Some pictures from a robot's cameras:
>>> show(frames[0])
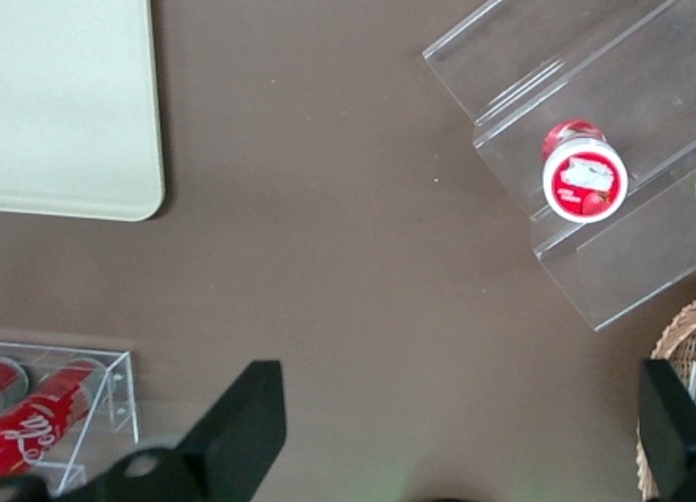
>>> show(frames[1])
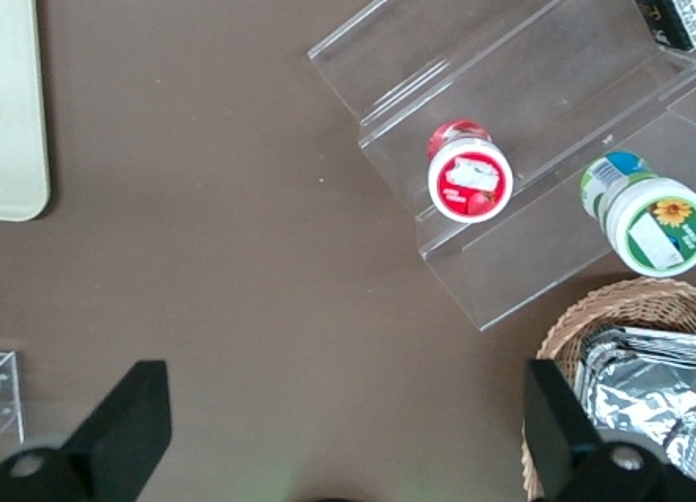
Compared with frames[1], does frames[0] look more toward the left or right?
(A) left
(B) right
A
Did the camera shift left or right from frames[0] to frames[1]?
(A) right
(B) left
A
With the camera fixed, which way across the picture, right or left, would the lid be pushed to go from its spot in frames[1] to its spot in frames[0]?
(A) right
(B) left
A
